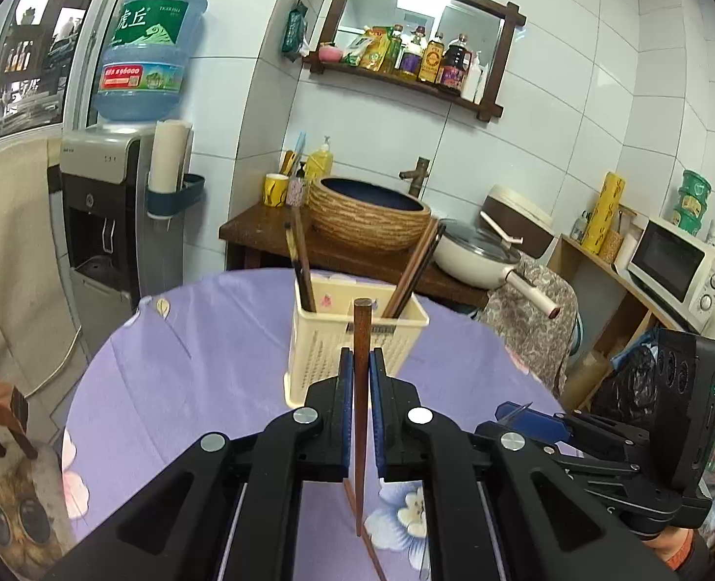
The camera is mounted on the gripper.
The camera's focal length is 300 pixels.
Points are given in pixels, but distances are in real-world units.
I'm wondering how far point x=485, y=178 is from point x=528, y=89. Answer in a sentence.

Point x=528, y=89 and point x=485, y=178 sit about 44.5 cm from each other.

I'm wondering how far point x=322, y=130 is from point x=254, y=376. Answer in a sentence.

Point x=254, y=376 and point x=322, y=130 sit about 98.7 cm from each other.

I'm wondering how far point x=143, y=104 is from point x=479, y=375. Answer in a sentence.

Point x=479, y=375 and point x=143, y=104 sit about 95.2 cm from each other.

